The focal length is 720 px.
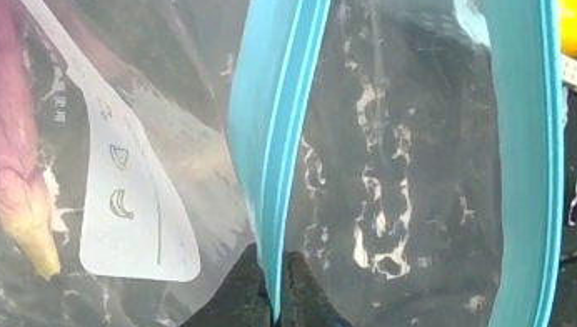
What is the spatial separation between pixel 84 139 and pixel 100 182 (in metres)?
0.022

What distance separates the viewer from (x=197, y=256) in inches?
14.41

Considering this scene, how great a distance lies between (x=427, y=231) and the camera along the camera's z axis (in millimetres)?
430

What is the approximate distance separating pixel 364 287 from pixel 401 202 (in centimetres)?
5.3

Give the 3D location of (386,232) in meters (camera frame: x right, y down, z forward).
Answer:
(0.056, 0.040, 0.415)

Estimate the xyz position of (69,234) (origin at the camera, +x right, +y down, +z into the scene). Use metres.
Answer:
(-0.101, 0.033, 0.330)

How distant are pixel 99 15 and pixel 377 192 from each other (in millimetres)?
179

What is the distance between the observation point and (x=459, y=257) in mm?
446

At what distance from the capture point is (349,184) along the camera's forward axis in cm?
39.7

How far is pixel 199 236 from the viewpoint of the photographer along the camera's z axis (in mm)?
365

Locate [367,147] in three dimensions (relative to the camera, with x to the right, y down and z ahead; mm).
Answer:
(44, -9, 399)

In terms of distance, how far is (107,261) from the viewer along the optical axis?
34.2cm

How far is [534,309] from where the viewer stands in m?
0.152

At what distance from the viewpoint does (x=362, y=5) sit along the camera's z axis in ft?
1.247

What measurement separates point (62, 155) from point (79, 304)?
7.1 centimetres

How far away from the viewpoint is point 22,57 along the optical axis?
1.011ft

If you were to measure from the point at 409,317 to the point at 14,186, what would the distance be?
24.4 centimetres
